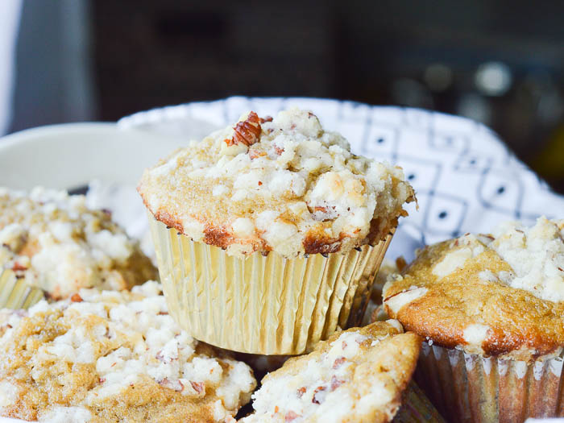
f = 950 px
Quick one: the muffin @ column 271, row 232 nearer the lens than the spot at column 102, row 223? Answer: yes
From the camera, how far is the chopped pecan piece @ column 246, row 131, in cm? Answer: About 27.0 cm from the camera.
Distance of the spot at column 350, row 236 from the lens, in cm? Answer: Looks like 25.3 cm.
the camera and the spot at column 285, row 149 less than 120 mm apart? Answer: no
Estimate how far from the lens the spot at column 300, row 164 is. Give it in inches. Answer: Somewhere near 10.4 in.
